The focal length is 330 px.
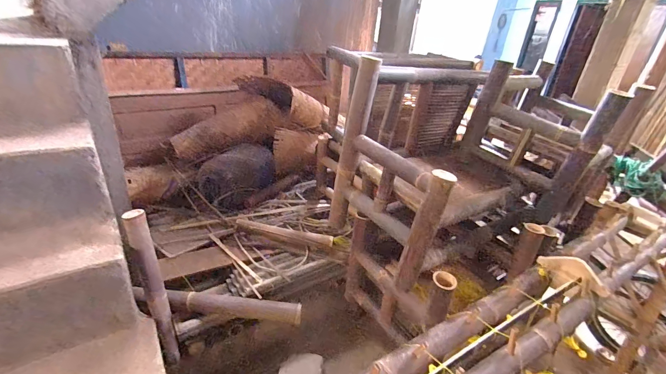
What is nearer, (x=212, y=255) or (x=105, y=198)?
(x=105, y=198)

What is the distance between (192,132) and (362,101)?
1.37 metres

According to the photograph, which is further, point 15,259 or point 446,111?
point 446,111

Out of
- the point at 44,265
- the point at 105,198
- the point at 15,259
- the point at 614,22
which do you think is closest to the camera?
the point at 44,265

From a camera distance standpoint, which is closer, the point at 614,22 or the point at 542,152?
the point at 542,152

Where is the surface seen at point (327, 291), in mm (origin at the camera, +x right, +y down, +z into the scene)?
(-28, 545, 1725)

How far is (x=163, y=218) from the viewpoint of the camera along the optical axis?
2077 mm

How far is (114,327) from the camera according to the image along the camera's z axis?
114.2 cm

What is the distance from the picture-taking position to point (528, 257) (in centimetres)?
140.4

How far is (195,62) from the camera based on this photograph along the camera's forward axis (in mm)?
2428

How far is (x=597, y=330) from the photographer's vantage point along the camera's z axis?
1.87 metres

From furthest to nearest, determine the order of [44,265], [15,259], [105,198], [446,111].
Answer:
1. [446,111]
2. [105,198]
3. [15,259]
4. [44,265]

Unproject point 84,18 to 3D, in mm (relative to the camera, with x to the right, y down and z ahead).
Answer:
(-1071, -726, 1427)

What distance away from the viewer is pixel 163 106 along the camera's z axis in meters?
2.25

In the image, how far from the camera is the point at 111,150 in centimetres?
160.2

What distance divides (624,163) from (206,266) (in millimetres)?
2266

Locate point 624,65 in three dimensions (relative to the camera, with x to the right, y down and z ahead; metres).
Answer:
(1.874, -0.782, 2.132)

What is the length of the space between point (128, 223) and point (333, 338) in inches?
41.62

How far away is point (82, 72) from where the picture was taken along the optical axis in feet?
4.64

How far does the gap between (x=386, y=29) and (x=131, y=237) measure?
2295 millimetres

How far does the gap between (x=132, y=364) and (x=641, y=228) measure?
209.9 cm

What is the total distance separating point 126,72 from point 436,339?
7.761 feet

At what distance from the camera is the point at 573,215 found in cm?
178.8
